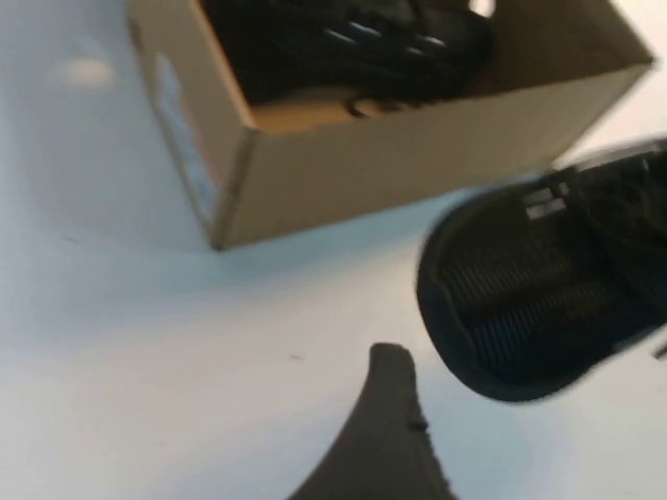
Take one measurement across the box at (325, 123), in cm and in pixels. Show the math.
Physical size ~ 32.0 cm
Edges: (161, 123), (593, 123)
Apparent size = 593 - 161 = 432 px
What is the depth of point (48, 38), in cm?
46.8
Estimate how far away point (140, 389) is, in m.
0.359
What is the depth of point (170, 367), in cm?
37.0
